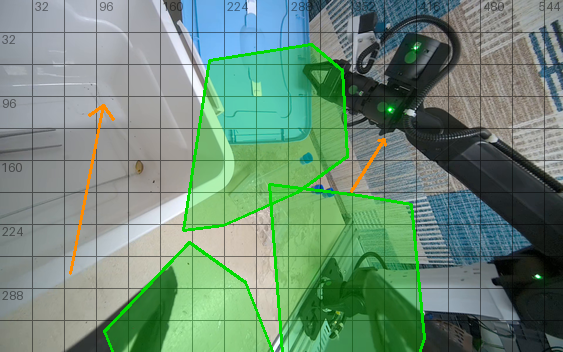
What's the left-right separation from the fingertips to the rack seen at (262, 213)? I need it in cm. left: 1.4
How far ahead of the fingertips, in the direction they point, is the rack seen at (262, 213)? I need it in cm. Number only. 29.6
